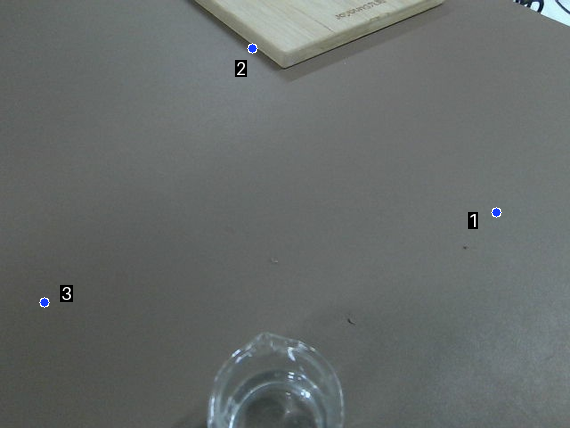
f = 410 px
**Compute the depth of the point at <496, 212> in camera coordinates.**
~290 millimetres.

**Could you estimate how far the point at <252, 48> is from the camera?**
~419 millimetres.

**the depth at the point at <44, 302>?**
~241 millimetres.

